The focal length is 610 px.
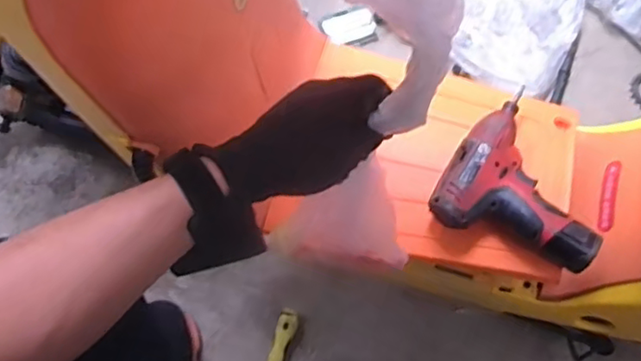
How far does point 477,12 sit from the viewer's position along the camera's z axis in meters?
1.08

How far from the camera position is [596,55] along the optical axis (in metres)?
1.05

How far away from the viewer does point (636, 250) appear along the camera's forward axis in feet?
2.08

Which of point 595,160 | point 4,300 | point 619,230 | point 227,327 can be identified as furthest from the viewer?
point 227,327

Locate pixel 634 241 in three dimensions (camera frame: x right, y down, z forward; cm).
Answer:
(33.1, 6.4, 63.7)

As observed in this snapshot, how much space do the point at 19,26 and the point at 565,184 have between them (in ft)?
1.87

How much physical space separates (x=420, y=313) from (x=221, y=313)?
28.6 centimetres

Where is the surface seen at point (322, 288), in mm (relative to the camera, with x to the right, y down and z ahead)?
(3, 157, 885)

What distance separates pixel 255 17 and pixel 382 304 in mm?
469

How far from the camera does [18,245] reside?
1.138 feet

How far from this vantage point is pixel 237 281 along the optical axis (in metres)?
0.89

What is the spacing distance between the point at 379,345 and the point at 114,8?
0.63 meters

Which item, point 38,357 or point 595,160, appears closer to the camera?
point 38,357

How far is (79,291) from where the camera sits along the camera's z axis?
1.143ft

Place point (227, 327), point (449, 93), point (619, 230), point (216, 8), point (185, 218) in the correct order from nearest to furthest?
point (185, 218)
point (216, 8)
point (619, 230)
point (227, 327)
point (449, 93)

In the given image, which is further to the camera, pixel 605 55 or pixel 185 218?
pixel 605 55

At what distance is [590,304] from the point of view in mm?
696

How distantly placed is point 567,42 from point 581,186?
41.1cm

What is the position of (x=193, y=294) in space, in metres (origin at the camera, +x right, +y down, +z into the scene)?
(-0.182, 0.163, 0.886)

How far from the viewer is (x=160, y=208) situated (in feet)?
1.23

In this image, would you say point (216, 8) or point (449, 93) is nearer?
point (216, 8)

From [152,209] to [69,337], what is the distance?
8.5 cm

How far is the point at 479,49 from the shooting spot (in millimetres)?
1045
